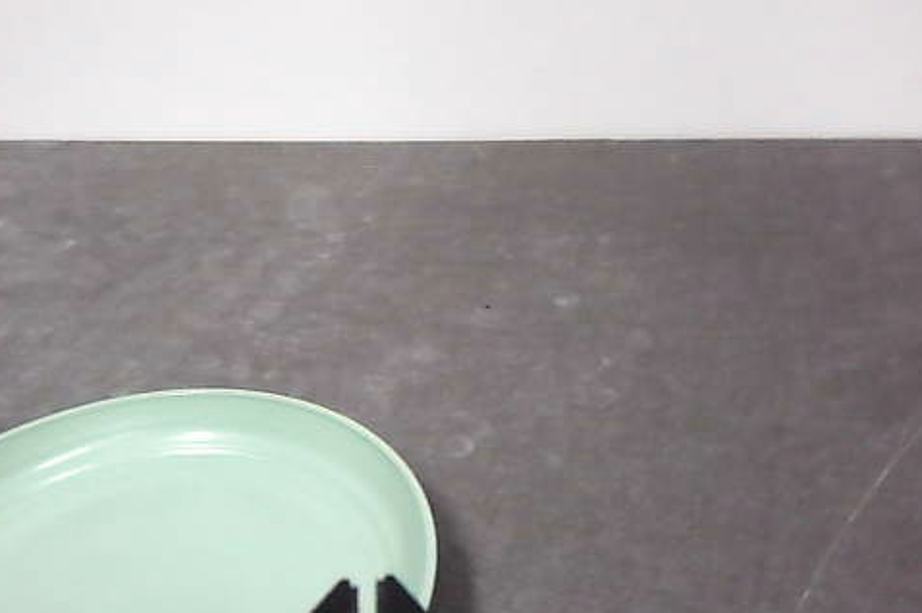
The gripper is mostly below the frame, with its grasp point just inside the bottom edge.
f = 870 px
finger alignment to the green plate seen at (53,608) ... left 10.5 cm / down 10.0 cm
the green plate seen at (53,608) approach-axis distance ahead of gripper ... 14.4 cm
